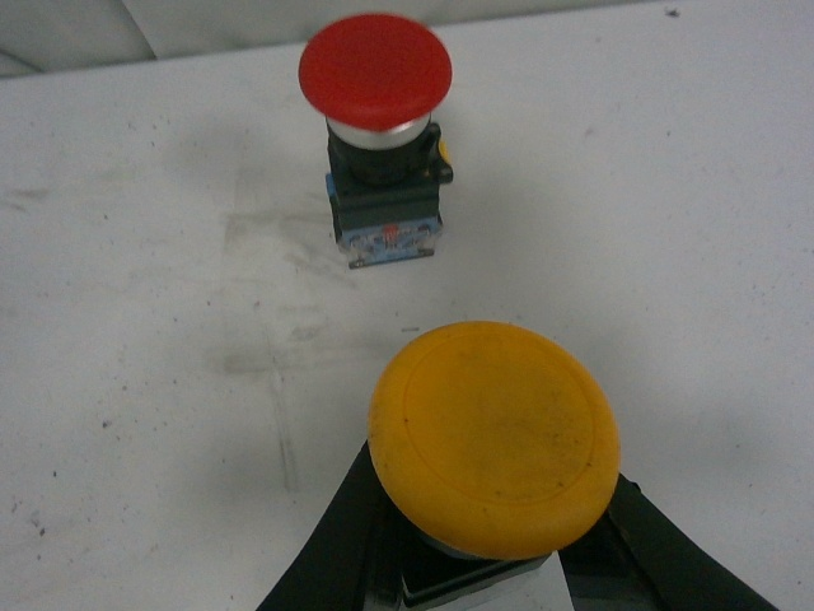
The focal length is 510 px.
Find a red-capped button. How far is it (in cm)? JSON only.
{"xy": [374, 70], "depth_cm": 12.6}
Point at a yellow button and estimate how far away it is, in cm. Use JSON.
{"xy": [492, 435], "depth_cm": 7.0}
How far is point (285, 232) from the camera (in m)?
0.194
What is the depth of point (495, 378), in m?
0.075
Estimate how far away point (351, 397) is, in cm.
16.8
